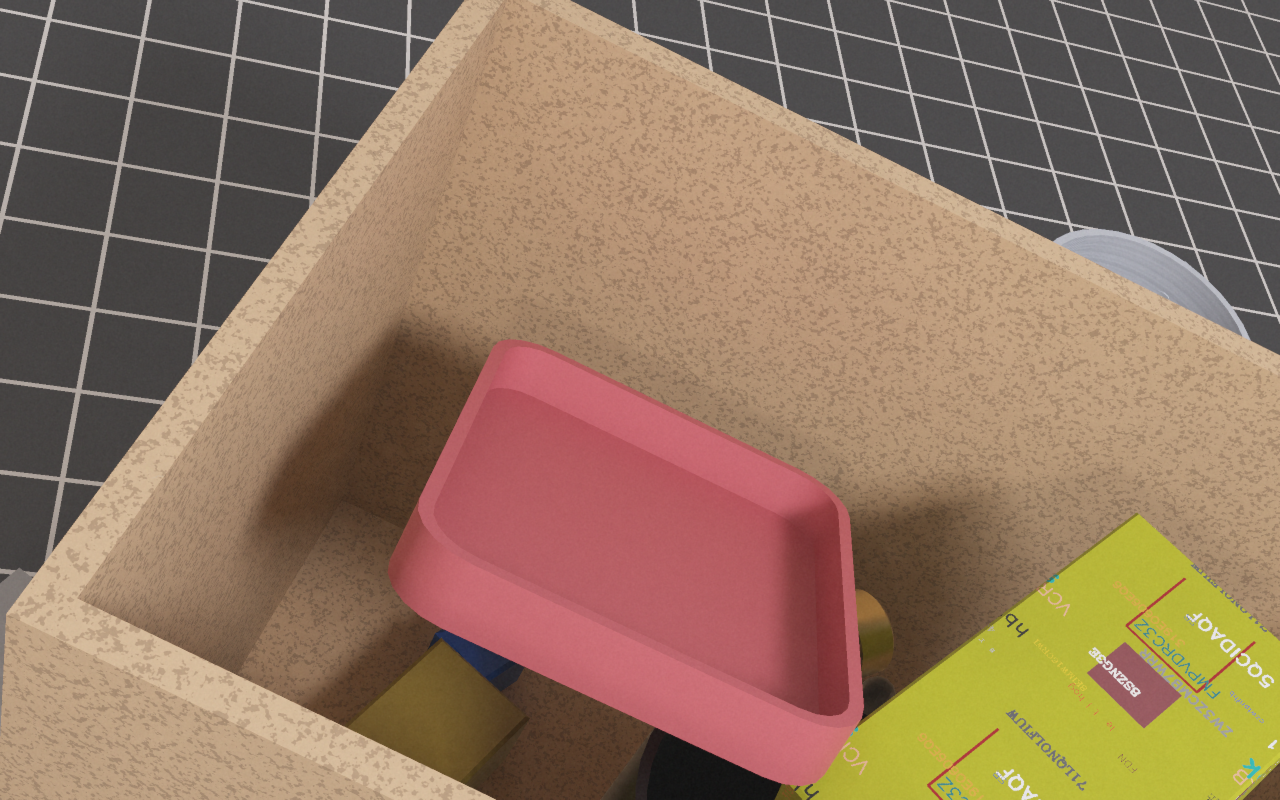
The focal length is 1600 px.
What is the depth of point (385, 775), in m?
0.25
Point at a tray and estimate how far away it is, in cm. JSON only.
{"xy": [642, 561], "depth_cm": 35.6}
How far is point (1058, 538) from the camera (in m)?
0.44
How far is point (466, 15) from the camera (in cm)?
36.1
